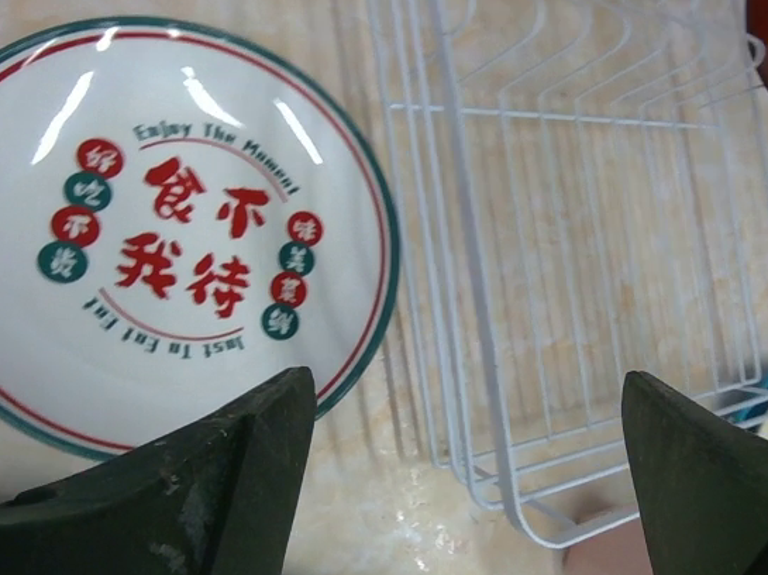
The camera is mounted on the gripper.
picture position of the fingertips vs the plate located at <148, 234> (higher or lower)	lower
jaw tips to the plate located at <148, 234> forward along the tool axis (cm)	12.5
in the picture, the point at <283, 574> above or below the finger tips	below
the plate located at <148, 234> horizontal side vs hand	left
